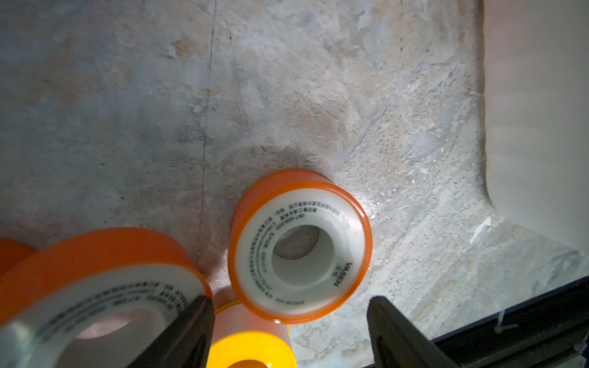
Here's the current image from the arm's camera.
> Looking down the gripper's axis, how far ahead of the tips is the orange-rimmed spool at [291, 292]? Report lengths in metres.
0.009
